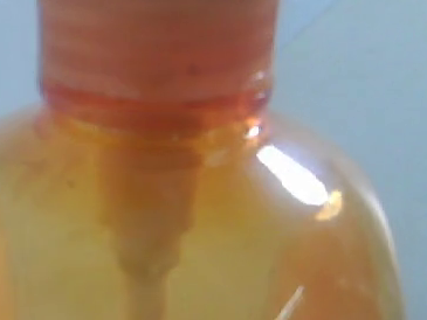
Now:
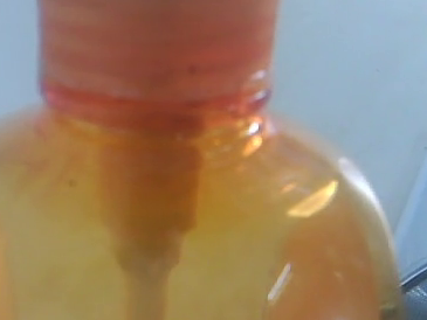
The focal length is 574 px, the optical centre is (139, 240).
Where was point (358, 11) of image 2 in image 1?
out of view
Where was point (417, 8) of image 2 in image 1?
out of view
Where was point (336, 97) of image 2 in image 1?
out of view
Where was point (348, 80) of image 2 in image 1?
out of view
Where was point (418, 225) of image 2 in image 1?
out of view
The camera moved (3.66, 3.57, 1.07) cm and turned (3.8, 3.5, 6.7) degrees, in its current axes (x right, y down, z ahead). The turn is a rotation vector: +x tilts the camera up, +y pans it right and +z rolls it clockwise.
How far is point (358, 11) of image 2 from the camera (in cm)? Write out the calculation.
In image 1: out of view, so can't triangulate
Estimated depth ≈ 60.3 cm
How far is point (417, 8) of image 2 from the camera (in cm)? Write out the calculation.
In image 1: out of view, so can't triangulate
Estimated depth ≈ 56.3 cm
